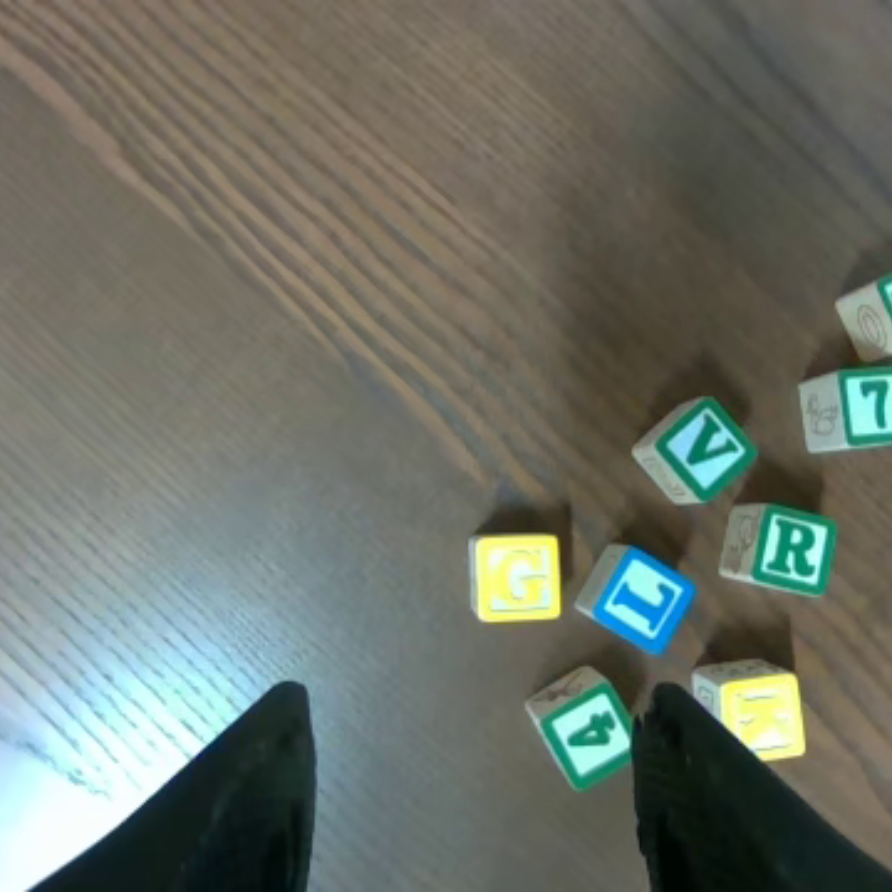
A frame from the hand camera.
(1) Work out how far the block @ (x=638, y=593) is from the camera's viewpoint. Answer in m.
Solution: 0.294 m
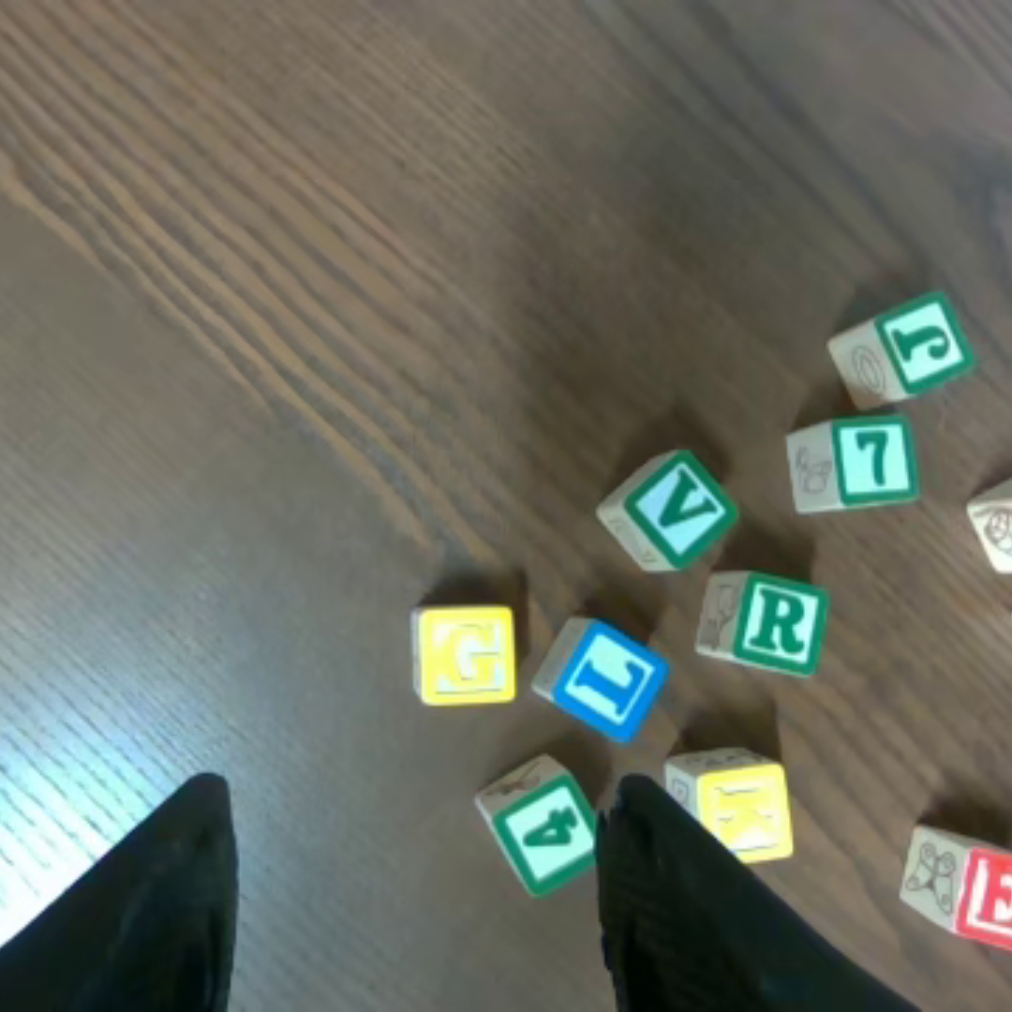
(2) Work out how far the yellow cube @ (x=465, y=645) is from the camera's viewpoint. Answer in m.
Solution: 0.291 m
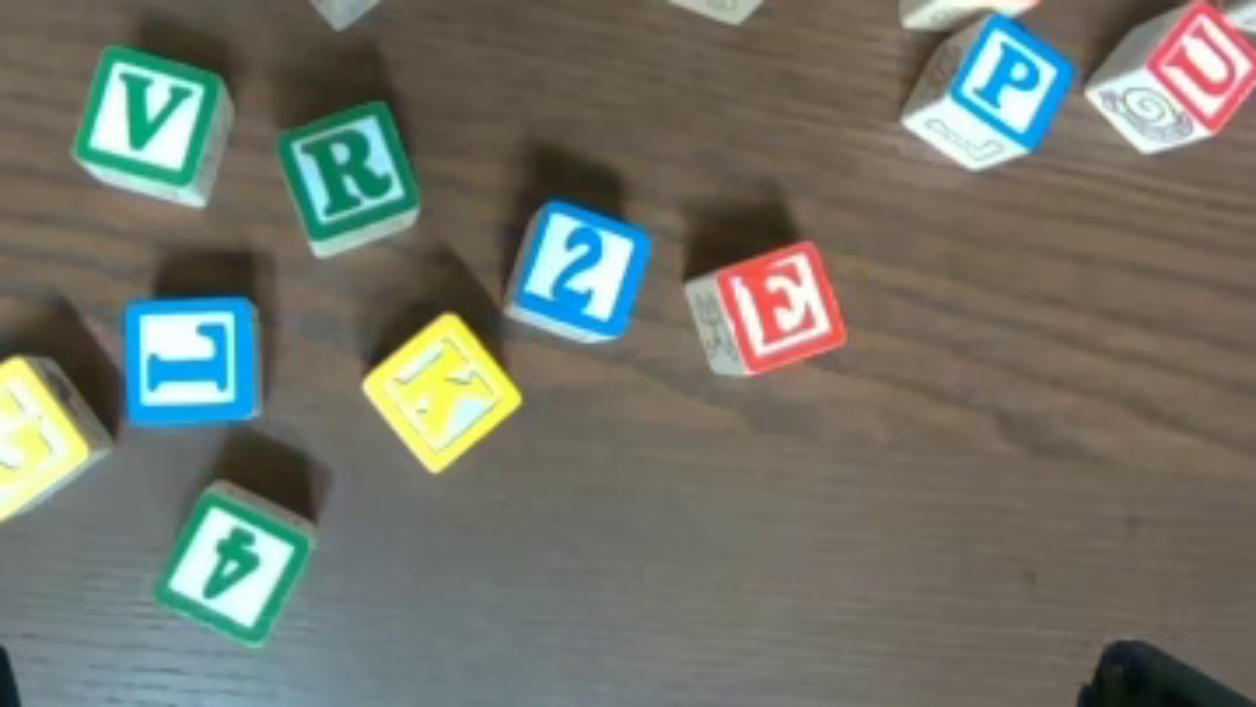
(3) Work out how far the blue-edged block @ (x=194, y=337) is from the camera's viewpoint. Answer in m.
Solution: 0.278 m
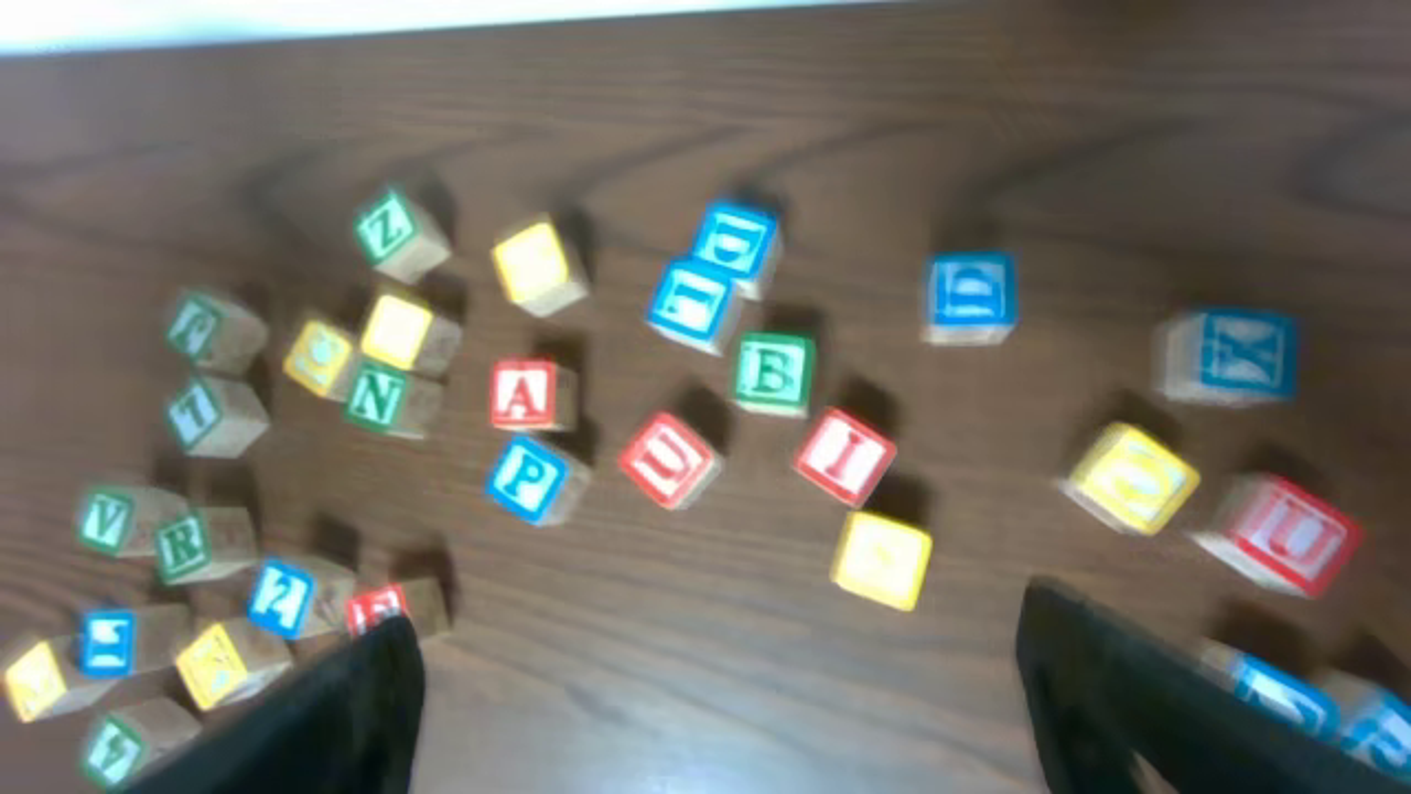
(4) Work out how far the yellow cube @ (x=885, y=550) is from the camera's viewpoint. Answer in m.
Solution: 0.278 m
